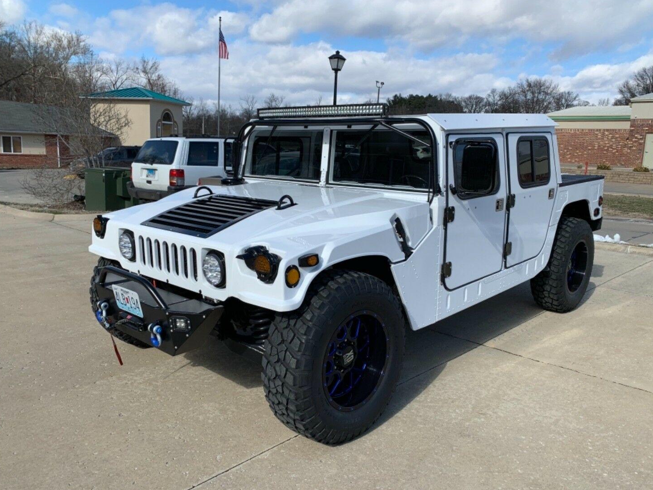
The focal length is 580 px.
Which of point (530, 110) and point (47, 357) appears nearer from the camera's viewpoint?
point (47, 357)

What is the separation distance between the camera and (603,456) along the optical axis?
3.15 meters

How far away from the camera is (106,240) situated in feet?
13.1

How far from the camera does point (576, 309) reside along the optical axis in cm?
589

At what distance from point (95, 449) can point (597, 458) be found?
2.71 m

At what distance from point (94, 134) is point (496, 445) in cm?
1484

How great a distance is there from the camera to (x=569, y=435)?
11.1 feet

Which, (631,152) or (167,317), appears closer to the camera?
(167,317)

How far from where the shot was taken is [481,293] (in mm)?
4363

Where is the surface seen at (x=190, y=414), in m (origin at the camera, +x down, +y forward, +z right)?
(1.03, 3.55, -0.83)

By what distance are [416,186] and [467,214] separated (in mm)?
427

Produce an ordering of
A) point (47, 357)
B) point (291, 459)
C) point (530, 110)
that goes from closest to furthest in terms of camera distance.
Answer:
point (291, 459)
point (47, 357)
point (530, 110)

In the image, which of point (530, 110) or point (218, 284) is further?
point (530, 110)

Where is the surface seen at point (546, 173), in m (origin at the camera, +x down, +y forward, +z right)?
(-0.64, 5.15, 1.95)

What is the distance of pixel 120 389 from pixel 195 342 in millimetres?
1036

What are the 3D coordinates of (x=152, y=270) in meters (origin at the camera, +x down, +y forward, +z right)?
(0.16, 3.62, -1.08)

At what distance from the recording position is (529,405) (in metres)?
3.74

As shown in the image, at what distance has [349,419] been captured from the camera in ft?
10.6

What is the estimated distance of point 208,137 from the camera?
12.5 meters

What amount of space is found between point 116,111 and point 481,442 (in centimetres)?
1636

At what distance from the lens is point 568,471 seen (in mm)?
3002

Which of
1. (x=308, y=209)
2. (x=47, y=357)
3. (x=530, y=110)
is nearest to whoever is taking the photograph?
(x=308, y=209)

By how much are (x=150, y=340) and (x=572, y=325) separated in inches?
154
